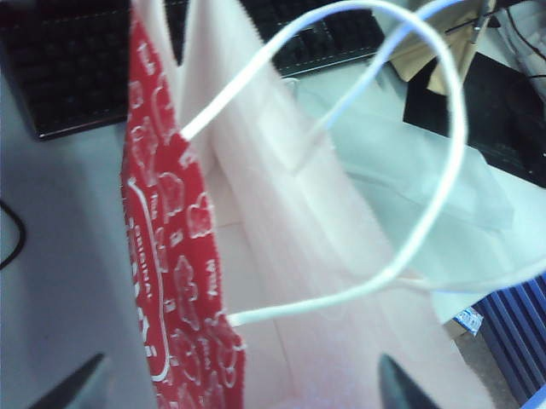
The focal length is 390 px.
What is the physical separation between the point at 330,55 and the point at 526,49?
15.38 inches

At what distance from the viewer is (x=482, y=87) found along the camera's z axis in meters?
0.615

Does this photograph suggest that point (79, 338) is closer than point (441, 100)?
Yes

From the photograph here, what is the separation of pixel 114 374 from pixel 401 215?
357 millimetres

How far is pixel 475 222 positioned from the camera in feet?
1.701

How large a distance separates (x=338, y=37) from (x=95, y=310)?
0.428 meters

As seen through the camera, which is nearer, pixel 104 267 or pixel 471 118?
pixel 104 267

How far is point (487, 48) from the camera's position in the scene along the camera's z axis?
0.659 metres

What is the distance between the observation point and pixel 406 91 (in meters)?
0.563

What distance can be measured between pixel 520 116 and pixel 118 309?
0.635m

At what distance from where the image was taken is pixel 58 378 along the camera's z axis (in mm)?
324

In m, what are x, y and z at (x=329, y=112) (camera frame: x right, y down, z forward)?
(0.063, -0.117, 0.490)

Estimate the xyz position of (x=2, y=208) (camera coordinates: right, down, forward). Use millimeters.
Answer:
(-252, 3, 353)

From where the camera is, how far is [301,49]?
1.592ft

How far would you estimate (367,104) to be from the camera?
532 mm

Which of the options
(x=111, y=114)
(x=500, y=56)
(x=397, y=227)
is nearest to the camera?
(x=111, y=114)

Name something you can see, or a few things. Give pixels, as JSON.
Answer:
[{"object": "white cord handles", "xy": [426, 214]}]

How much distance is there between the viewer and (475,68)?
624 millimetres
